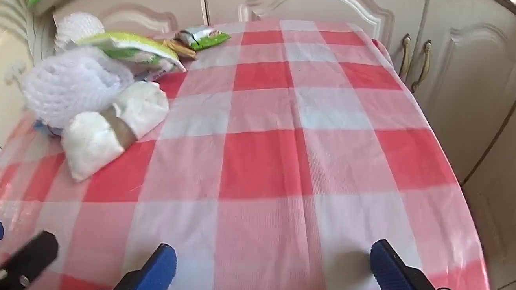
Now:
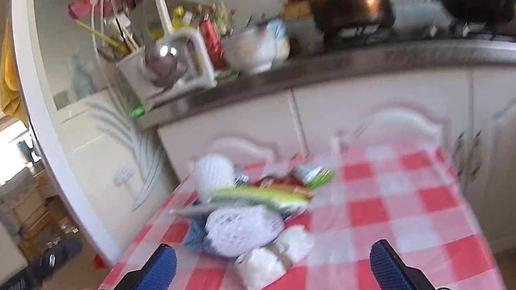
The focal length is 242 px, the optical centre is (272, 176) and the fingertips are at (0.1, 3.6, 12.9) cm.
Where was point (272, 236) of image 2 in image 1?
[113, 96]
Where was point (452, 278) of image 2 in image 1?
[388, 184]
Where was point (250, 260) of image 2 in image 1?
[71, 129]
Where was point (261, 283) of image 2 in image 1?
[87, 166]
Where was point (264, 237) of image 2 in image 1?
[99, 97]
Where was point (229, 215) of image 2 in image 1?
[54, 65]
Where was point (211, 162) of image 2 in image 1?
[73, 18]
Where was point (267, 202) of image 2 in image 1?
[105, 44]
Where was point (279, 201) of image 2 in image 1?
[118, 39]
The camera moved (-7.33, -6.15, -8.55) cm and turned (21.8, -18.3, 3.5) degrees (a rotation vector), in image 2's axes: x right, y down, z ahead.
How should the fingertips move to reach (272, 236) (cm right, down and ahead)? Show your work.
Match in image 1: (113, 96)
Lens distortion: too large to triangulate
Depth ≈ 27.9 cm
Right of the camera ≈ 0.0 cm
Down from the camera ≈ 7.1 cm
Offset = (right, down, depth) - fingertips = (0.0, 7.1, 27.9) - (0.1, 3.6, 12.9) = (-0.1, 3.5, 15.0) cm
Would the fingertips close on that exact spot? no
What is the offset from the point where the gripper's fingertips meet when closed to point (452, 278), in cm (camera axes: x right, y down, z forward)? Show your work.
Match in image 1: (388, 184)
Lens distortion: too large to triangulate
Depth ≈ 18.5 cm
Right of the camera ≈ 19.0 cm
Down from the camera ≈ 10.7 cm
Offset = (right, down, depth) - fingertips = (19.0, 10.7, 18.5) - (0.1, 3.6, 12.9) = (18.9, 7.1, 5.6) cm
Would the fingertips close on that exact spot? no
